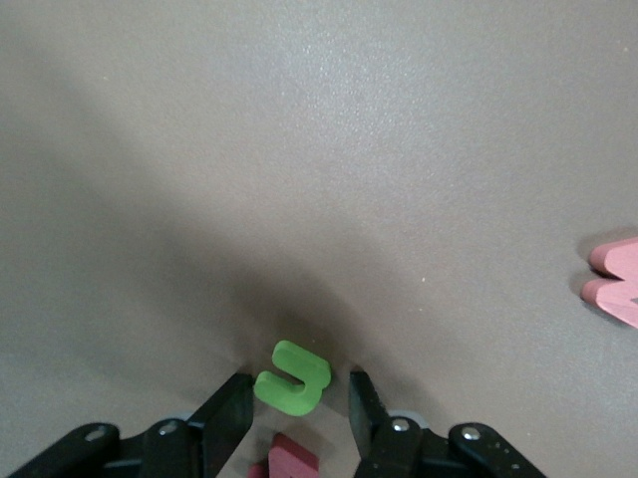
| the dark red letter @ 289,459 distance to camera | 15.3 centimeters |
| distance from camera to the green arch letter @ 310,384 | 14.6 centimeters |
| pixel 218,464 depth from viewpoint | 12.6 centimeters |
| camera range to pixel 289,451 | 15.4 centimeters |
| pixel 45,276 depth | 14.6 centimeters |
| pixel 62,175 distance from lens | 14.1 centimeters |
